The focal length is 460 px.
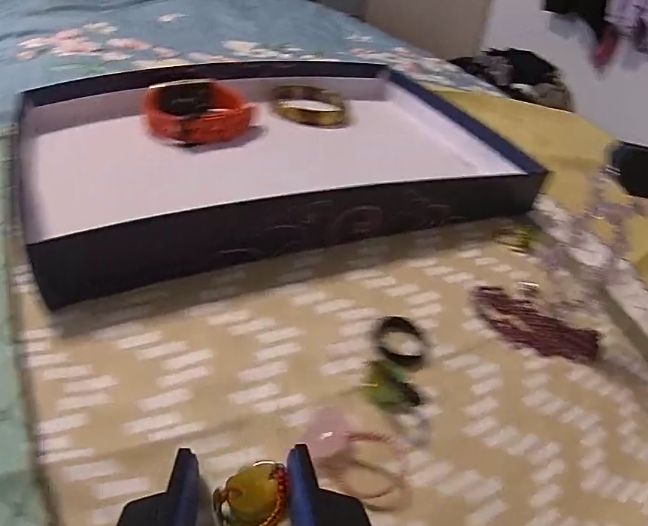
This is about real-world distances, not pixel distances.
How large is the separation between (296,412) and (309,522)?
0.061 meters

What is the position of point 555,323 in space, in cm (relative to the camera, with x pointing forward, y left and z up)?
(20.7, -11.5, -2.5)

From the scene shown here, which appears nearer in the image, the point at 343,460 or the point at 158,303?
the point at 343,460

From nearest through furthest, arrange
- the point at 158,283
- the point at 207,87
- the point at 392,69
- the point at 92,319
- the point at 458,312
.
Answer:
the point at 92,319 → the point at 158,283 → the point at 458,312 → the point at 207,87 → the point at 392,69

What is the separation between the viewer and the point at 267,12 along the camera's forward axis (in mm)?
1136

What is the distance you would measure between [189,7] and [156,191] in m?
1.143

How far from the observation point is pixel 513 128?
0.429 meters

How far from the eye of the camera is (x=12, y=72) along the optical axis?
1.532 ft

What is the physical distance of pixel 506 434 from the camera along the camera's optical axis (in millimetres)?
152

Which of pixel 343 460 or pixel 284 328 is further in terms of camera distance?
pixel 284 328

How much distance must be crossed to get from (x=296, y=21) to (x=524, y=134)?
0.864m

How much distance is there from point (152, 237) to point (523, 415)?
0.154 metres

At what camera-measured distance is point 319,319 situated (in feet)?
0.577

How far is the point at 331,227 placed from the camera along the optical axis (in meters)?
0.205

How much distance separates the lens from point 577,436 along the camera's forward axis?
158mm

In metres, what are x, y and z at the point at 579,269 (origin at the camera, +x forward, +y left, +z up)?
(0.253, -0.157, 0.003)

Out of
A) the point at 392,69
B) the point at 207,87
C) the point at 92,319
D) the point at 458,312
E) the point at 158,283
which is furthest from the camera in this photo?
the point at 392,69

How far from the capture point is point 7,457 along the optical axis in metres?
0.104

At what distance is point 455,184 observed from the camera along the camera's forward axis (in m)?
0.228

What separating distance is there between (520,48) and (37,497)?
2.148 meters

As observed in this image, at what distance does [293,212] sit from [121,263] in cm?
7.0

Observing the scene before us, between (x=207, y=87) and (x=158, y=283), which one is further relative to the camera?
(x=207, y=87)

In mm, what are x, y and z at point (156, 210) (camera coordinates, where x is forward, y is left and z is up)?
(210, 78, 27)
